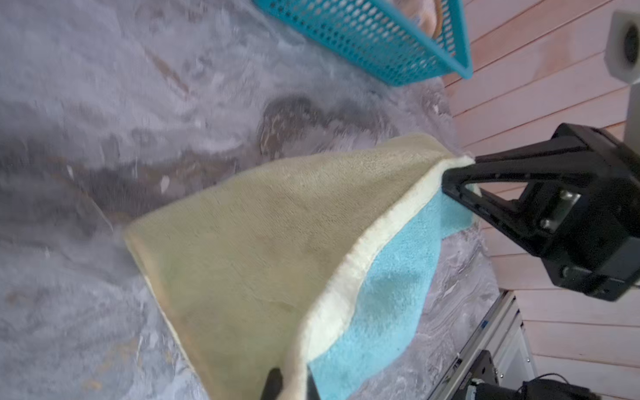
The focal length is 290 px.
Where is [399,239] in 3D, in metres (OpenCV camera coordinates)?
(0.044, 0.021, 0.169)

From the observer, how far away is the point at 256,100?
30.9cm

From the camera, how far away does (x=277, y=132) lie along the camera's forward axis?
12.66 inches

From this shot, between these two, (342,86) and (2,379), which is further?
(342,86)

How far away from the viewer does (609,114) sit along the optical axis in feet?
1.895

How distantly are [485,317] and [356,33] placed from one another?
53.6cm

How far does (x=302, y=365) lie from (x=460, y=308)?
0.525m

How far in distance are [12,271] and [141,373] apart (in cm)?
10.1

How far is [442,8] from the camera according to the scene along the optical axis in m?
0.495

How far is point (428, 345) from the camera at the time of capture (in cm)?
43.9

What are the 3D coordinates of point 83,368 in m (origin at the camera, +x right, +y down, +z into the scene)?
(-0.153, 0.102, 0.167)

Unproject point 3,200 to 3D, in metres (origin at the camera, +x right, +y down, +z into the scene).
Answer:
(-0.194, 0.000, 0.158)

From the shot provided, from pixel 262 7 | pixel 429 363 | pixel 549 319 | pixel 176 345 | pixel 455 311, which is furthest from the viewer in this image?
pixel 549 319

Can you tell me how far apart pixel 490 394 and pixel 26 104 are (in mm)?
622

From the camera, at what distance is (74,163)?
18.7 cm

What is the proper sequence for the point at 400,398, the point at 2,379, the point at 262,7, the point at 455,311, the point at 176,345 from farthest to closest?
the point at 455,311, the point at 400,398, the point at 262,7, the point at 176,345, the point at 2,379

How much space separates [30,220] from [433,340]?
1.605 ft

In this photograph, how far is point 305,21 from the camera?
1.157 feet

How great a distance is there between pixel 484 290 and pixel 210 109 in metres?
0.597

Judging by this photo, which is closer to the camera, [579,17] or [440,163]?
[440,163]

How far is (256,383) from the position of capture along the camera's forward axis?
0.345 feet

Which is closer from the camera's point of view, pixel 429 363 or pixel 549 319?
pixel 429 363

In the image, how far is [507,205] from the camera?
23.2 cm
